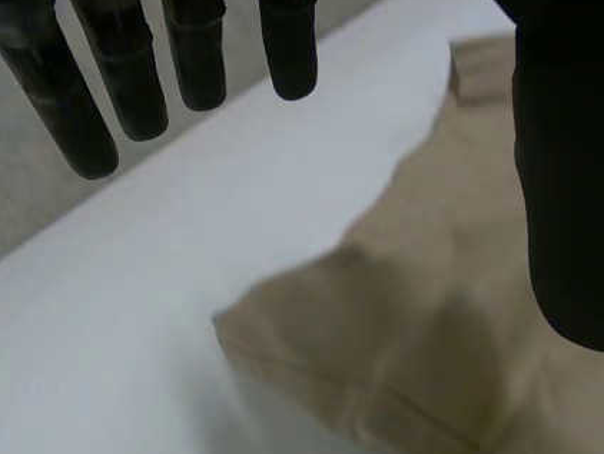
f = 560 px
At what distance from the camera does the point at [249, 50] appear, in mm? A rough figure will do. Number only.
Answer: 642
The point at [342, 40] to the point at [182, 440], how far, in mm? A rough figure will do. Number only.
Answer: 481
Please compare the point at [186, 175] and the point at [312, 423] and say which is nearer to the camera.
Answer: point at [312, 423]
